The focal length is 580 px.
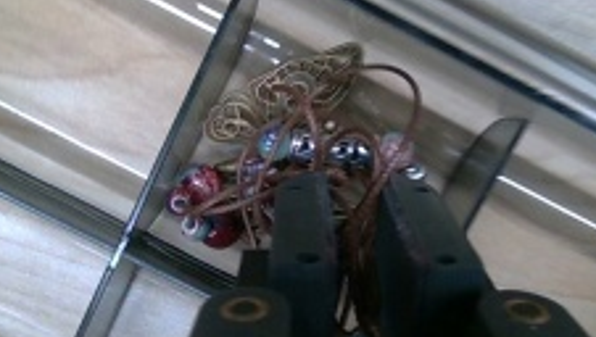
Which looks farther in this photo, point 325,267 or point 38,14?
point 38,14

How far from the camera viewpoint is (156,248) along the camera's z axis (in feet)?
0.457

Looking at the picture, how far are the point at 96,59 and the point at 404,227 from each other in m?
0.086

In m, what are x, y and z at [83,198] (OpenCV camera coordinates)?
(-0.052, 0.007, 0.139)

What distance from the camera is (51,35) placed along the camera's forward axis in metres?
0.135

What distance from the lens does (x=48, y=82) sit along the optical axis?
0.446 ft

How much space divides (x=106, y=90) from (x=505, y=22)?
0.093 meters

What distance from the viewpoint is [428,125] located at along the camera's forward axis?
0.133 metres

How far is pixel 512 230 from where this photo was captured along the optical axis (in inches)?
5.34

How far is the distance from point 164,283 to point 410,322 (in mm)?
79

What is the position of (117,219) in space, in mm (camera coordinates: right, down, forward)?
(-44, 13, 139)

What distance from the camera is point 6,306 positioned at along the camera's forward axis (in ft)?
0.469

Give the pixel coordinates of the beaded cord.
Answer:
(301, 156)

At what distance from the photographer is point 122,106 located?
0.136 meters

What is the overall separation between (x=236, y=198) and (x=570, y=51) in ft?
0.272

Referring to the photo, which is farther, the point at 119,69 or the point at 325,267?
the point at 119,69

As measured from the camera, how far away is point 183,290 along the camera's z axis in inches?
5.53
